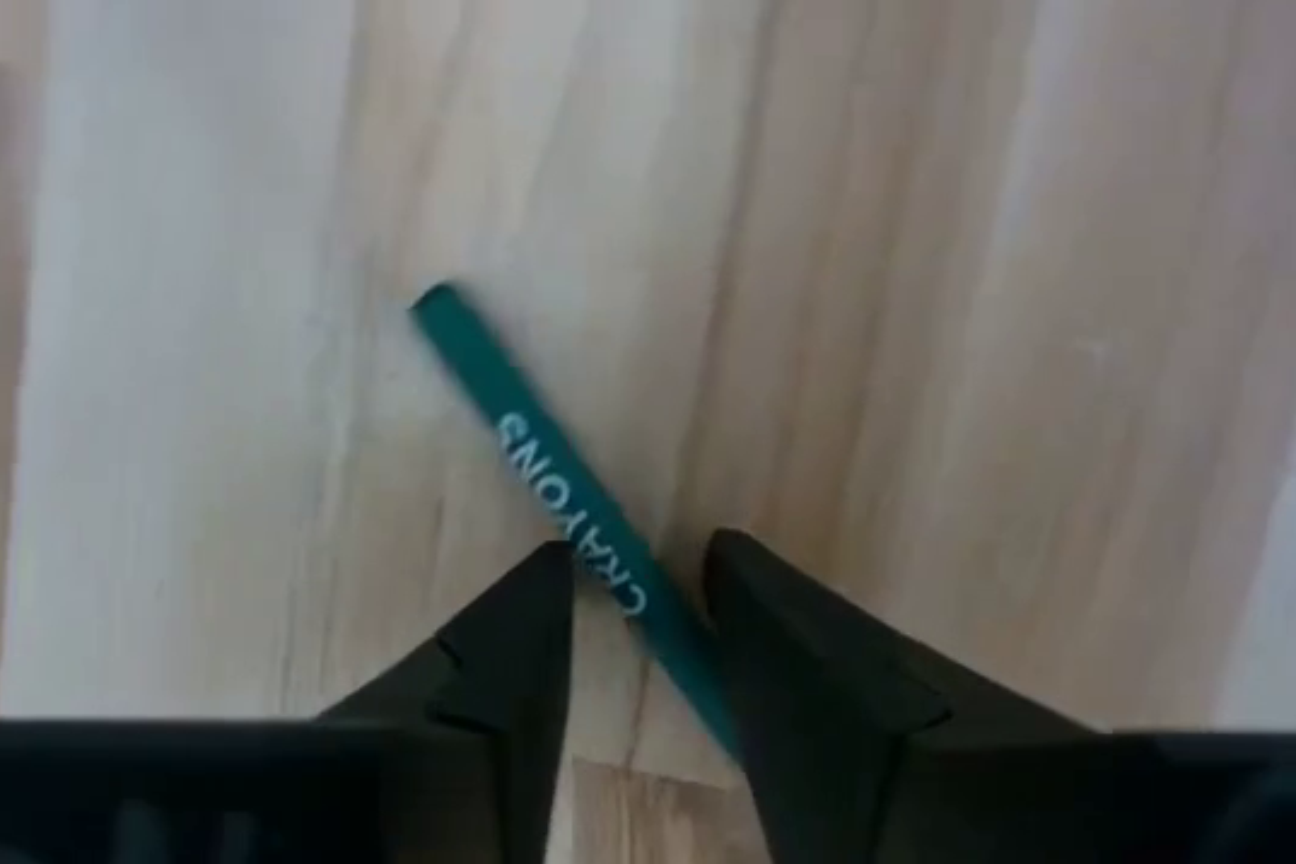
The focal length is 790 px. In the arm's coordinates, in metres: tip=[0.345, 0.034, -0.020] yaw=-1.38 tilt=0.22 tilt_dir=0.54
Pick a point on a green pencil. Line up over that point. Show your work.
Green pencil: pixel (570, 510)
Where the gripper would land: (650, 579)
Gap right in the picture ≈ -0.010 m
Gap up in the picture ≈ 0.012 m
Picture right, in the arm's axes = (cos(yaw), sin(yaw)) = (cos(-1.38), sin(-1.38)) = (0.190, -0.982)
Picture up, in the arm's axes = (-sin(yaw), cos(yaw)) = (0.982, 0.190)
Move = gap right × picture right + gap up × picture up = -0.010 × (0.190, -0.982) + 0.012 × (0.982, 0.190) = (0.010, 0.012) m
New position = tip + move = (0.345, 0.034) + (0.010, 0.012) = (0.355, 0.046) m
Length of the move = √(0.010² + 0.012²) = 0.016 m
Lined up already (within 0.02 m)? 0.016 < 0.02, so yes
